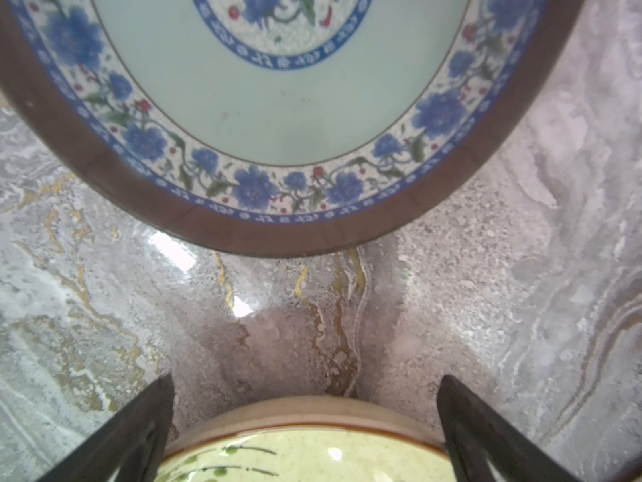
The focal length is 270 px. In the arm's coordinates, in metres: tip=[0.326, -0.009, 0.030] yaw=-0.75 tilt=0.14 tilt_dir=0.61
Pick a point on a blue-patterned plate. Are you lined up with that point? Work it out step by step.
Blue-patterned plate: pixel (256, 105)
Where the gripper would land: (301, 347)
Error right in the picture ≈ -0.014 m
Error up in the picture ≈ 0.088 m
Picture right, in the arm's axes = (cos(yaw), sin(yaw)) = (cos(-0.75), sin(-0.75)) = (0.732, -0.682)
Picture up, in the arm's axes = (-sin(yaw), cos(yaw)) = (0.682, 0.732)
Move = error right * picture right + error up * picture up = -0.014 * (0.732, -0.682) + 0.088 * (0.682, 0.732) = (0.050, 0.074) m
Goal = tip + move = (0.326, -0.009) + (0.050, 0.074) = (0.376, 0.065) m
Distance to move = sqrt(0.050^2 + 0.074^2) = 0.089 m
Lined up (within 0.02 m)? 0.089 >= 0.02, so no
